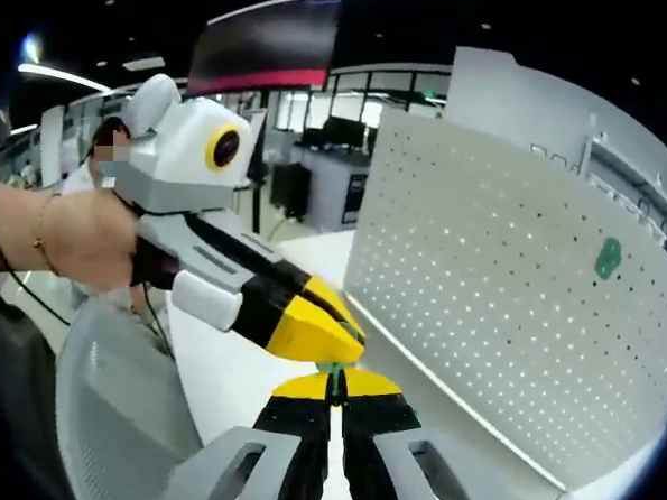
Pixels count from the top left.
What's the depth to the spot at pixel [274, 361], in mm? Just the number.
334

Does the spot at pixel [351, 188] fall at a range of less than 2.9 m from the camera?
yep

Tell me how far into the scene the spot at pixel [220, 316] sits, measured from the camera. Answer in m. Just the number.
0.096

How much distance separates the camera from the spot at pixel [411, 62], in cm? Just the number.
279.8

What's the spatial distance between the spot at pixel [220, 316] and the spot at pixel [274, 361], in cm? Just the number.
28.1

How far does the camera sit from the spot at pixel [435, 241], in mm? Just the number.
310

